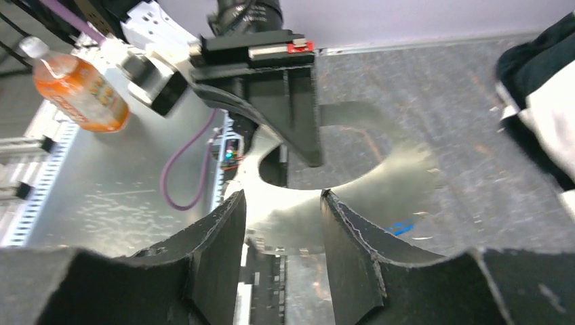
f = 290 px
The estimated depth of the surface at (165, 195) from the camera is fifty-two centimetres.
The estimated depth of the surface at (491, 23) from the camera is sixty-seven centimetres.
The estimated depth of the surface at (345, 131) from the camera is fifty-five centimetres.
